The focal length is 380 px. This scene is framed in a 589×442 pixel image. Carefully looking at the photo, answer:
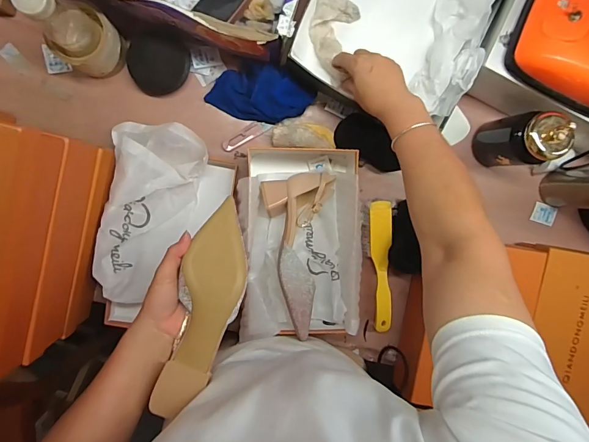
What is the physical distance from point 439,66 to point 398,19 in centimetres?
10.6

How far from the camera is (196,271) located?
43.1cm

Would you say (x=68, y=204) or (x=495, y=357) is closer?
(x=495, y=357)

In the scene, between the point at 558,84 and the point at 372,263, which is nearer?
the point at 558,84

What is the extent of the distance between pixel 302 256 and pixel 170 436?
1.194 feet

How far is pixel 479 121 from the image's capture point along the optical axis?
671 millimetres

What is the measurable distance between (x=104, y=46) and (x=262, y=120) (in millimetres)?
252

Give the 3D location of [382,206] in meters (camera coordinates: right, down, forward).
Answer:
(0.147, -0.025, 0.631)

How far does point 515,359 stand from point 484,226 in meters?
0.136

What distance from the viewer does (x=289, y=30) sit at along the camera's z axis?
0.488 metres

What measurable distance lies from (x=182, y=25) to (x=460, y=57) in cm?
40.7

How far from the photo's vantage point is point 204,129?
2.069 ft

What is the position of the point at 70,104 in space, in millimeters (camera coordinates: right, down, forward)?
(-365, -191, 619)

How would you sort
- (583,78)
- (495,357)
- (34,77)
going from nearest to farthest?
(495,357) → (583,78) → (34,77)

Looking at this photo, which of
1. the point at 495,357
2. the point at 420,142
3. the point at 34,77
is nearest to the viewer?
the point at 495,357

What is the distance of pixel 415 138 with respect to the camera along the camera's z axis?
1.496 feet

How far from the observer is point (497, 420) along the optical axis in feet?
0.768

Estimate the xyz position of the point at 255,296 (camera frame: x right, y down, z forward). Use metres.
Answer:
(-0.058, 0.113, 0.571)

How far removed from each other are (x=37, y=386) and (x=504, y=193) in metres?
0.950

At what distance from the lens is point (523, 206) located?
694 mm

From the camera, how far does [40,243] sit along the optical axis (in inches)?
17.43

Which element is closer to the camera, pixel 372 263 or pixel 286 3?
pixel 286 3

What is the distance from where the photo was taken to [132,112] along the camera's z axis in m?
0.631
